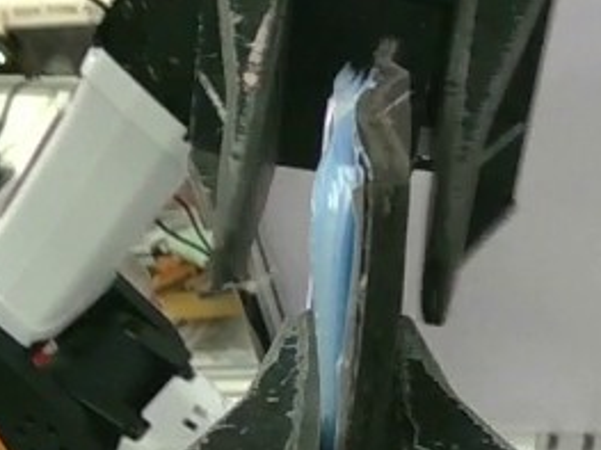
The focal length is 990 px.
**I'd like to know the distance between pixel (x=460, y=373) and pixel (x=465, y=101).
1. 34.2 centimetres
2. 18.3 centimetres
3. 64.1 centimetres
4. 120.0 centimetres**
3. 64.1 centimetres

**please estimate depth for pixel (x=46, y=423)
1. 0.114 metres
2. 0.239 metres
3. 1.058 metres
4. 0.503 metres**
4. 0.503 metres

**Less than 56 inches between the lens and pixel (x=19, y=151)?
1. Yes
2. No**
1. Yes

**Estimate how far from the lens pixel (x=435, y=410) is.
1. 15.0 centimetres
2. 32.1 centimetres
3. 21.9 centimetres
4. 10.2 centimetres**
4. 10.2 centimetres

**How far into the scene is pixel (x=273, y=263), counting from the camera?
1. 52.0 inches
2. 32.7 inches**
2. 32.7 inches

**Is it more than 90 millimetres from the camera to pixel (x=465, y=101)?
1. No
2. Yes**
2. Yes

